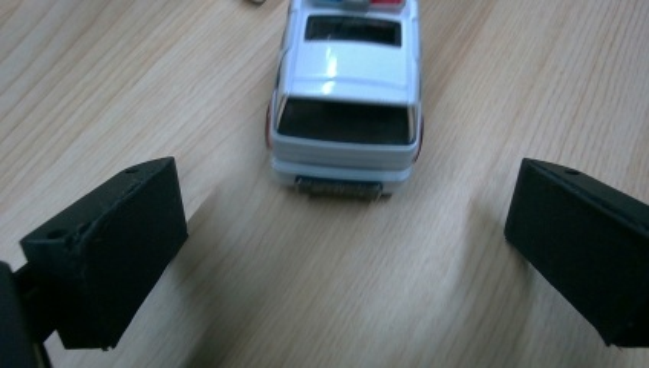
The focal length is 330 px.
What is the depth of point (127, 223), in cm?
6.3
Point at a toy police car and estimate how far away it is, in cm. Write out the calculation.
Pixel: (345, 120)
Endpoints: (271, 98), (418, 98)
Size in the image = 418 - 271 = 147 px
Actual size ≈ 3.4 cm
Depth = focal length × actual size / size in the image = 330 × 3.4 / 147 = 7.6 cm
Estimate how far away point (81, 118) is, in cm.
10.9
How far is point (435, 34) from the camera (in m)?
0.13
